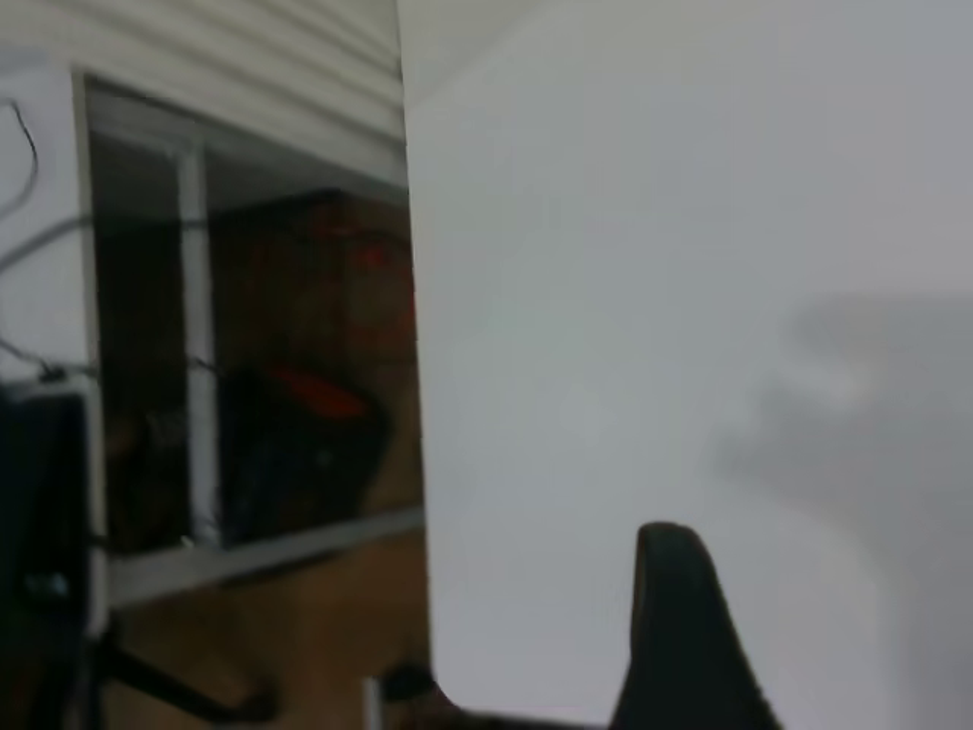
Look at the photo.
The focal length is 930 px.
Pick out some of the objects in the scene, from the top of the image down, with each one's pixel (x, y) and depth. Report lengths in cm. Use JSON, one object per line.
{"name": "white desk", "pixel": [706, 265], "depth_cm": 55.3}
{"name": "white desk", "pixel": [49, 311], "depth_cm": 83.1}
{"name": "black cable", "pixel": [50, 370], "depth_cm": 83.1}

